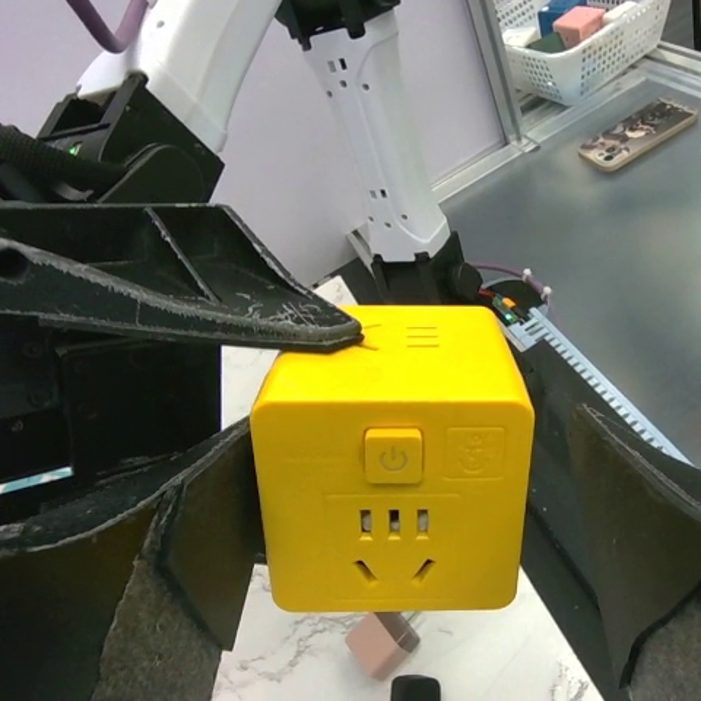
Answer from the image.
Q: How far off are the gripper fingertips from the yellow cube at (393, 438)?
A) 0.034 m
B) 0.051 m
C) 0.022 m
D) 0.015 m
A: A
